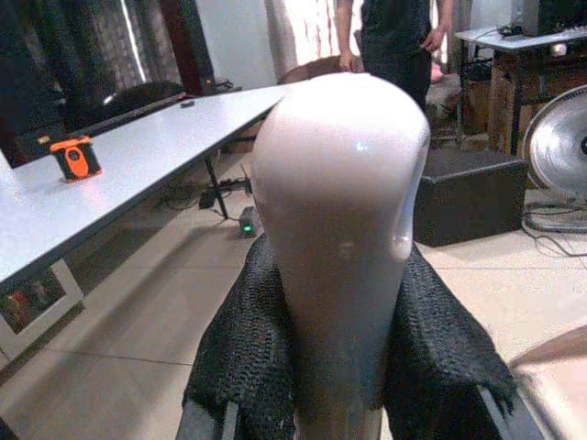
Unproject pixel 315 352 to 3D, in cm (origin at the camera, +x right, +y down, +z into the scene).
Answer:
(0.3, 2.3, 6.4)

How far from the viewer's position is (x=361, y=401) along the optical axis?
0.07 meters

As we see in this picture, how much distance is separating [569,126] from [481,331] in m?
1.46

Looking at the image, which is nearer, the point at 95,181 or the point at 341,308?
the point at 341,308

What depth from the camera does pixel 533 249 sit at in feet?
3.96

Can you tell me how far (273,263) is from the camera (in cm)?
6.6

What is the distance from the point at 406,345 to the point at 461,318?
0.01 meters

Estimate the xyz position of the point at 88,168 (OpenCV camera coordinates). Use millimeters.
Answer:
(-456, -114, 810)

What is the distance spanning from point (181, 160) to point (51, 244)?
333 millimetres

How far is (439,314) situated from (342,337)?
0.053 feet

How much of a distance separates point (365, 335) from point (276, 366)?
0.01 meters

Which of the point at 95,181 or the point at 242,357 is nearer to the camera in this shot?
the point at 242,357

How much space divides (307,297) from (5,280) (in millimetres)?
565

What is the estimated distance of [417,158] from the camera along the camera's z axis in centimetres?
6.1

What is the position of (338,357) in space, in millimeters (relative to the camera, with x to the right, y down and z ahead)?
(7, 23, 63)

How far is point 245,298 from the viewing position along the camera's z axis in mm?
64

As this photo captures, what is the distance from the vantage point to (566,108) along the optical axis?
3.979 feet

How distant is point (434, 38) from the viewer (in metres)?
1.27

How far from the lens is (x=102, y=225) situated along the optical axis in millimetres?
605

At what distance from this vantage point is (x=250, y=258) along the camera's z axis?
73 mm

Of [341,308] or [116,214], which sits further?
[116,214]
